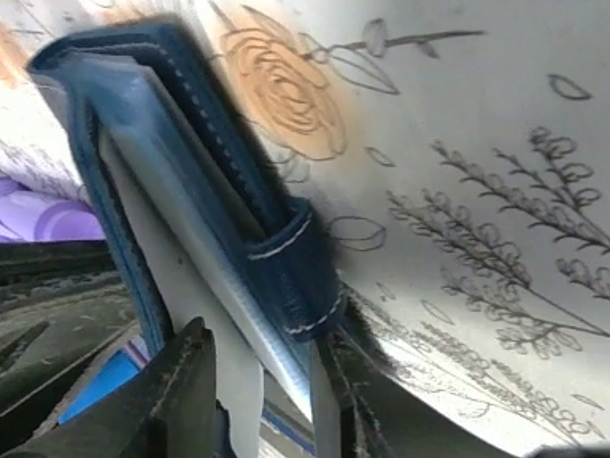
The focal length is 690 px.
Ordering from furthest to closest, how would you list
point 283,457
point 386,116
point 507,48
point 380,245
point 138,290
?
point 283,457
point 138,290
point 380,245
point 386,116
point 507,48

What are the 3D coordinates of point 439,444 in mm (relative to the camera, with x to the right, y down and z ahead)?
(15, 25, 80)

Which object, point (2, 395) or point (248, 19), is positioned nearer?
point (248, 19)

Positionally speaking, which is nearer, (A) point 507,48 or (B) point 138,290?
(A) point 507,48

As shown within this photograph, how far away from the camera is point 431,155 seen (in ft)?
0.311

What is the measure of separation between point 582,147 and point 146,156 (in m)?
0.089

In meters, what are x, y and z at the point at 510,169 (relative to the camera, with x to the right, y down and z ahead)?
(0.025, -0.007, 0.085)

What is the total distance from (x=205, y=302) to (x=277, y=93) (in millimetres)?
63

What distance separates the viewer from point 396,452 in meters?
0.076

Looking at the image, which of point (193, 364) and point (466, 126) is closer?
point (466, 126)

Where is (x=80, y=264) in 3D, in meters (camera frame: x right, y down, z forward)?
(-0.055, 0.009, 0.163)

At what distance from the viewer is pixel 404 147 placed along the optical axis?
0.322 ft

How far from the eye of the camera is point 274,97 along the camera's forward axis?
0.116 metres

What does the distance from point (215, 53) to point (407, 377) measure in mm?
89

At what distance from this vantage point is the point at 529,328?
108 mm

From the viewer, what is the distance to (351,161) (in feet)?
0.366

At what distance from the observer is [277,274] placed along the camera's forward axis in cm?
13.6

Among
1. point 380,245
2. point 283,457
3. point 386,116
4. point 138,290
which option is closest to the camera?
point 386,116

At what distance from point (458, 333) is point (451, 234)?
2.9 centimetres

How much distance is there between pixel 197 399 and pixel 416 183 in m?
0.049

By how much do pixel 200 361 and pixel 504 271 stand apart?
52 millimetres

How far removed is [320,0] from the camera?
0.089 m

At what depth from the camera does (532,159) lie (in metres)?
0.081
